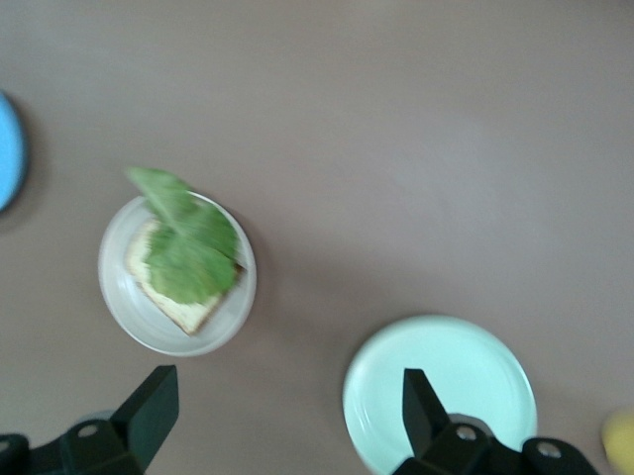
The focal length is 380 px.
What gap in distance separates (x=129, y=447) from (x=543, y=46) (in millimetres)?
488

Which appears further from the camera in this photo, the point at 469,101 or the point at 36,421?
the point at 36,421

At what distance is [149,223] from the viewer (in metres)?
0.464

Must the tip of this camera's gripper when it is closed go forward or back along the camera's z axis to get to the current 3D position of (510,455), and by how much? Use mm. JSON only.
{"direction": "back", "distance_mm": 62}

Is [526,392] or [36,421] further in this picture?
[36,421]

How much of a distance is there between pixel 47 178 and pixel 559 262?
0.638 meters

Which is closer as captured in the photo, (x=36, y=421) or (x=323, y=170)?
(x=323, y=170)

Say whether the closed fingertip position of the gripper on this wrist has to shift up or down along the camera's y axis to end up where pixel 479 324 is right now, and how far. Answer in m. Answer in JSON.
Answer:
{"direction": "down", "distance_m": 0.034}

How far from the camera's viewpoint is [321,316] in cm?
45.2

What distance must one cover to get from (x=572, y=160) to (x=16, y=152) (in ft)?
2.203

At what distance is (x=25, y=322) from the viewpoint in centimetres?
52.4

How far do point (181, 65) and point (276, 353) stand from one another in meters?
0.372

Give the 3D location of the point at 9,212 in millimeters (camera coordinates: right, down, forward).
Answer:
(-426, -37, 521)

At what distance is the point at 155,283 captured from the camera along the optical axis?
451 mm

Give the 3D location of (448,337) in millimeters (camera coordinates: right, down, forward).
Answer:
(140, 107, 414)

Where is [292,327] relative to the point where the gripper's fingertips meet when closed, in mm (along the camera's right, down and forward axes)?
(-21, 45, 295)

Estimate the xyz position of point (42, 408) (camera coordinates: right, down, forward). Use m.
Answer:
(-0.384, 0.234, 0.525)

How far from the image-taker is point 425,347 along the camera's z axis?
0.421 m

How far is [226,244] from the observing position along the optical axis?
1.484 ft

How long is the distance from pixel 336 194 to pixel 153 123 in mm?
250

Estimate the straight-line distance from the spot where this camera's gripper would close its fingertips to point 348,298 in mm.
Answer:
285

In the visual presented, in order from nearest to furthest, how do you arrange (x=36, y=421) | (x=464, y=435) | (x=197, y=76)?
(x=464, y=435), (x=197, y=76), (x=36, y=421)

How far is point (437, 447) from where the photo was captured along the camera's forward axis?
100 mm

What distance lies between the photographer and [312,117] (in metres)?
0.444

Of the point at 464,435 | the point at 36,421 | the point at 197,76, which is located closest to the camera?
the point at 464,435

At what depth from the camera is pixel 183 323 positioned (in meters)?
0.463

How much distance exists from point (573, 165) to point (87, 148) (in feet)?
1.899
